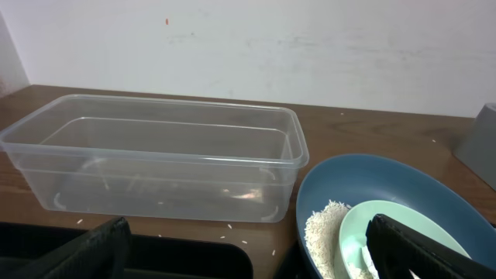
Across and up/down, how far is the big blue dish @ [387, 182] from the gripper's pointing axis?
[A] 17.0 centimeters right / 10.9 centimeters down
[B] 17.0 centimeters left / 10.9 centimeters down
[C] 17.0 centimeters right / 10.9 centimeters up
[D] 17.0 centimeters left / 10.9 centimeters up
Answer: [A] 17.0 centimeters right / 10.9 centimeters down
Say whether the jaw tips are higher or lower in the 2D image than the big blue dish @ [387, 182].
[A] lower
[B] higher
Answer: [A] lower
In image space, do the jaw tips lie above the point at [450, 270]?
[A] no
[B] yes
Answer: [B] yes
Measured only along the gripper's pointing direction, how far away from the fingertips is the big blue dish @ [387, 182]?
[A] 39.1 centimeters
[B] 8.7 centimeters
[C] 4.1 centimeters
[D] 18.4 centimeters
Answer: [D] 18.4 centimeters
